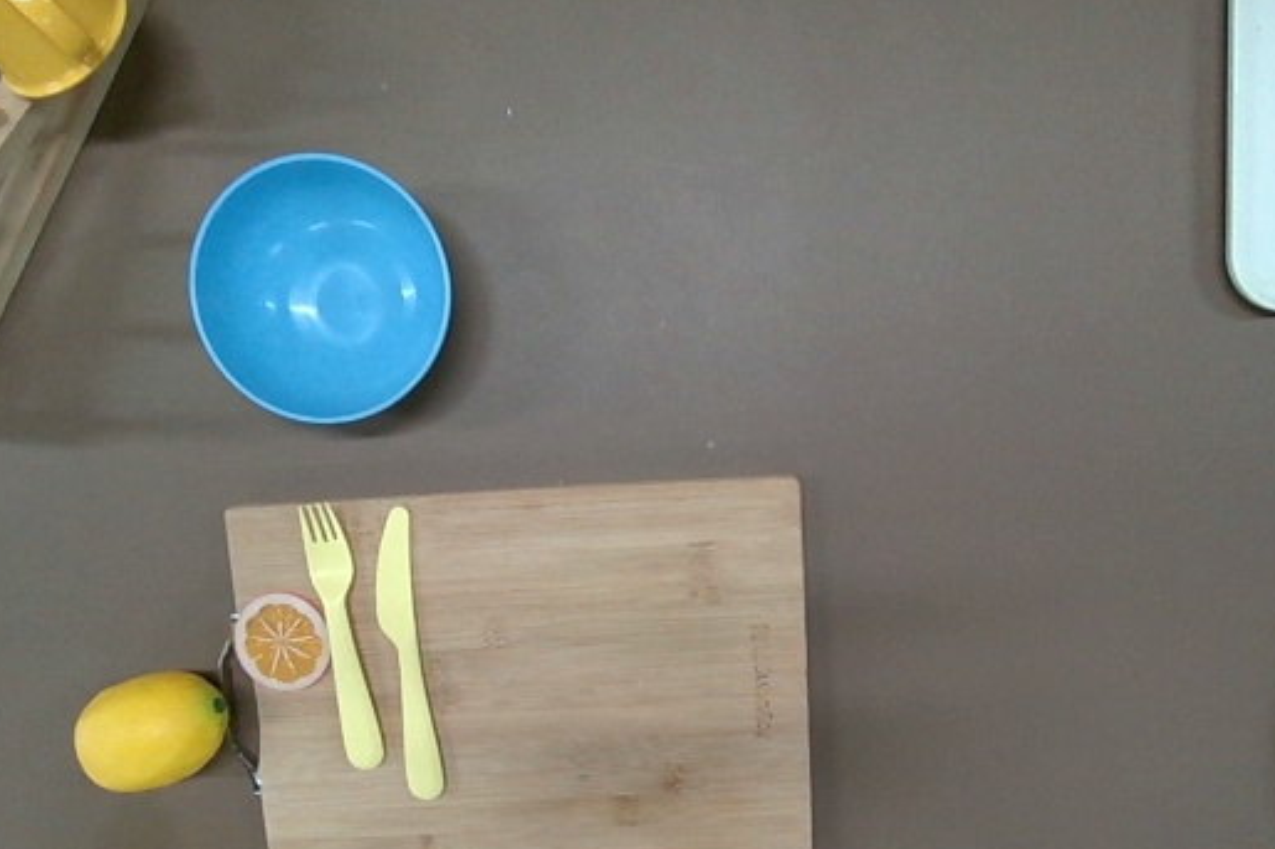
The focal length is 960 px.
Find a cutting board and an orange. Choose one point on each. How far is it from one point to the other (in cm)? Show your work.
Cutting board: pixel (612, 629), depth ≈ 55.7 cm
Orange: pixel (280, 637), depth ≈ 55.7 cm
Difference across the image ≈ 19.3 cm
Depth difference = 55.7 - 55.7 = 0.0 cm
Straight-line distance = √(difference across the image² + depth difference²) = √(19.3² + 0.0²) = 19.3 cm
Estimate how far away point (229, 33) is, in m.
0.53
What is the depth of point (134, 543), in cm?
56.7
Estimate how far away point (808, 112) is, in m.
0.53
